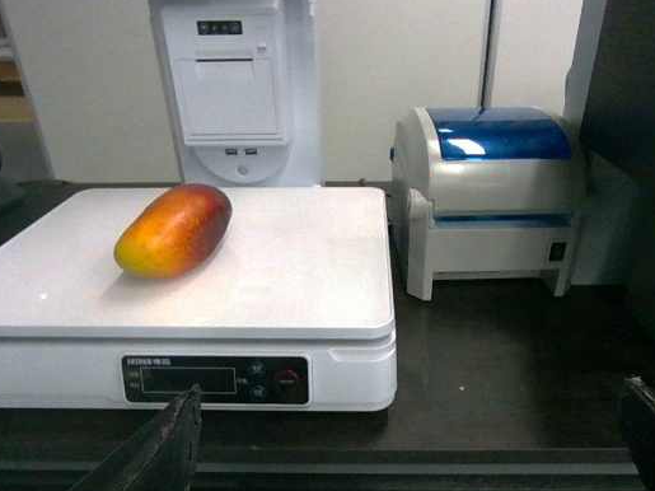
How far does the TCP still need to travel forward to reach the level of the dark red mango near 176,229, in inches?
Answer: approx. 10.8 in
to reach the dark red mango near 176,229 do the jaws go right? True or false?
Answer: false
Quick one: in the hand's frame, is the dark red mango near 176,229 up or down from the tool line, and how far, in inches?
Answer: 3.3 in down
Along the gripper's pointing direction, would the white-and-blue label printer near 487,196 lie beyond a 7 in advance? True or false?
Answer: true
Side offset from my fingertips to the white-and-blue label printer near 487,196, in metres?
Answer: 0.107 m to the right
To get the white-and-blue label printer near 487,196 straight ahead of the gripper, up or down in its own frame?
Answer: down
